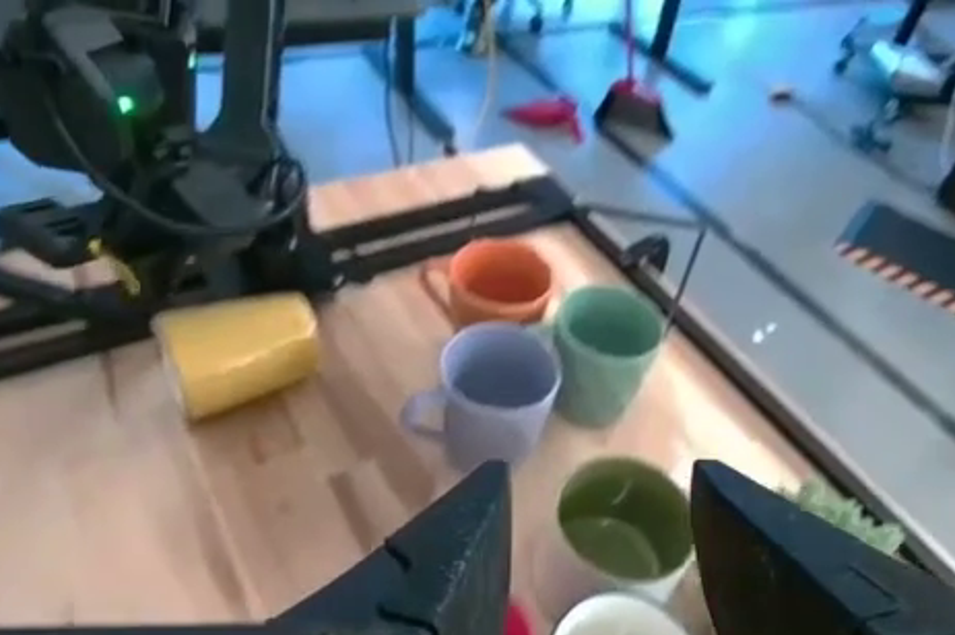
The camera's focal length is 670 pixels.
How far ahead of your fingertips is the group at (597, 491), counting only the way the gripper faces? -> approx. 31.4 cm
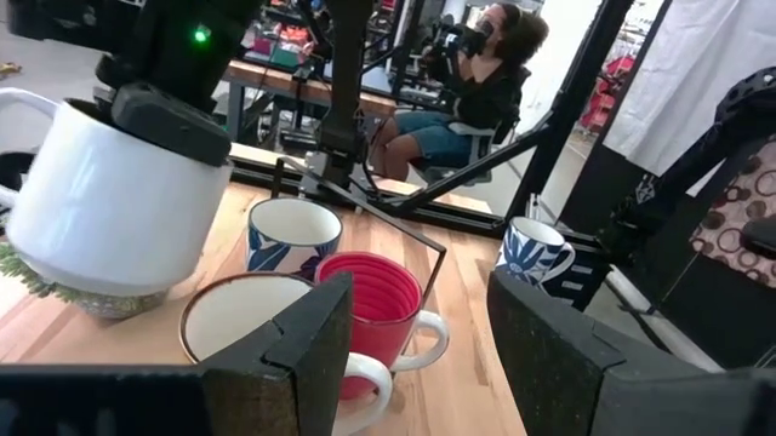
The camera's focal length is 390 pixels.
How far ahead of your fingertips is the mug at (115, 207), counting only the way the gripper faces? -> approx. 9.4 cm
